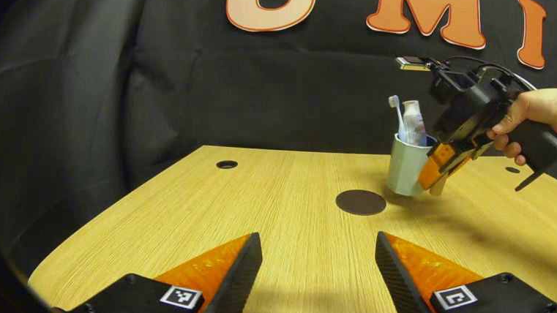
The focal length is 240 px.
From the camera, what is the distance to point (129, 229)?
12.97 inches

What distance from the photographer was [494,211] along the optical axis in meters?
0.325

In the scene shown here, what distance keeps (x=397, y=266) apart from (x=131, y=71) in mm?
734

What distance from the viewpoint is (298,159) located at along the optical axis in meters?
0.651

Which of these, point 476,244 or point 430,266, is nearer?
point 430,266

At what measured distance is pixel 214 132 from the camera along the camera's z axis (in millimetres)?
726

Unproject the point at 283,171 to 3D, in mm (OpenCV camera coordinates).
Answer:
(12, 42, 581)

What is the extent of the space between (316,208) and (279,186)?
119mm

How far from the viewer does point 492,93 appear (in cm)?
18.0

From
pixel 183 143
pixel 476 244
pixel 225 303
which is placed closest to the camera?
pixel 225 303

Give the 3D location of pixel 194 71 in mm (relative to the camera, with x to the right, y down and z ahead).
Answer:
(-275, -294, 661)

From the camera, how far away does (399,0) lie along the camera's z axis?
1.480 feet

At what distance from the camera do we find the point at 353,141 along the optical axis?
0.660 metres

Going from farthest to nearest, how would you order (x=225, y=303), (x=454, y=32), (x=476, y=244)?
1. (x=454, y=32)
2. (x=476, y=244)
3. (x=225, y=303)

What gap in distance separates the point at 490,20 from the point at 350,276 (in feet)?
2.924

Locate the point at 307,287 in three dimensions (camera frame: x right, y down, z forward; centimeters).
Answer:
(2.8, 18.4, 24.5)

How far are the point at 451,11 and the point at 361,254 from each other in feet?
2.503

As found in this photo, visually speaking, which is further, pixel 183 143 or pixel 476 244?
pixel 183 143

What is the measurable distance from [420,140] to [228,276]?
387mm

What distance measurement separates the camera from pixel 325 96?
0.623 metres

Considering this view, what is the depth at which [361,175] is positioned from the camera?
0.549 metres

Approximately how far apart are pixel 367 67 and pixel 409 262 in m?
0.603

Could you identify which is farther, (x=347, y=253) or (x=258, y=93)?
(x=258, y=93)
